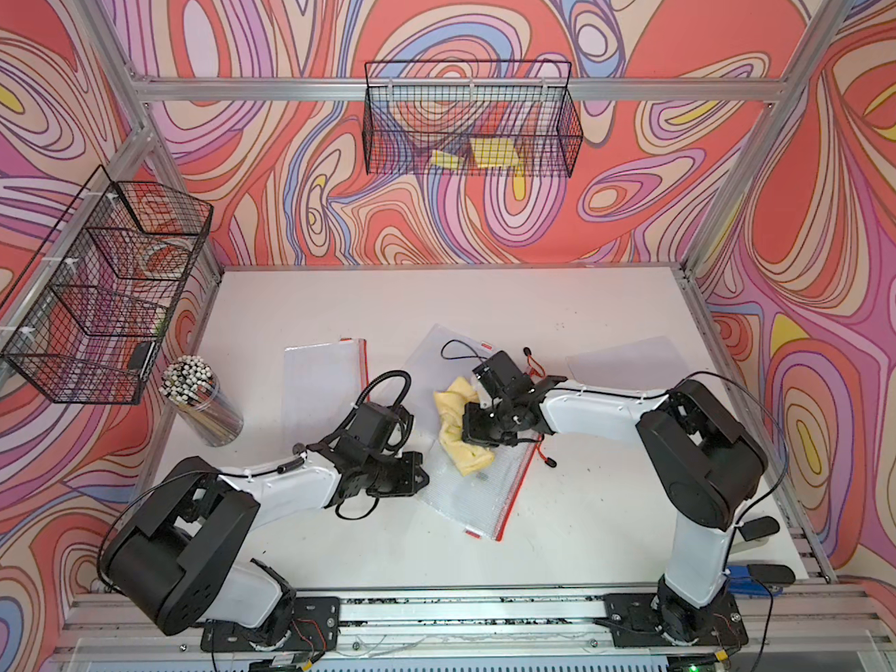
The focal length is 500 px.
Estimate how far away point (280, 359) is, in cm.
106.8
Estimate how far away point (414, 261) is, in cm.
126.4
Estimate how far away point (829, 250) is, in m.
0.834
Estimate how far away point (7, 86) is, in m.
0.659
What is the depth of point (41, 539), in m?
0.712
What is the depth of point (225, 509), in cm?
45.3
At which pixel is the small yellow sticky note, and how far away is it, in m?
(444, 159), 0.839 m
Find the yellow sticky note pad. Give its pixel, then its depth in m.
(489, 151), 0.915 m
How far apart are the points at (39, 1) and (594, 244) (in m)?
1.123
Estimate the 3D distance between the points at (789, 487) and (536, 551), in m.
0.515
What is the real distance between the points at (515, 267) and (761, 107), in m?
0.590
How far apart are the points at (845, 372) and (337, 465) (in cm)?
81.1
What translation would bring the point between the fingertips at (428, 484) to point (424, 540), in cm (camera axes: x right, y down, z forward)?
-0.5, 8.1, -4.0
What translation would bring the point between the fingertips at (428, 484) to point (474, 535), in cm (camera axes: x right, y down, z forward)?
7.8, 7.1, -4.3
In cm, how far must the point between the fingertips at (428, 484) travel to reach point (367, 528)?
12.5
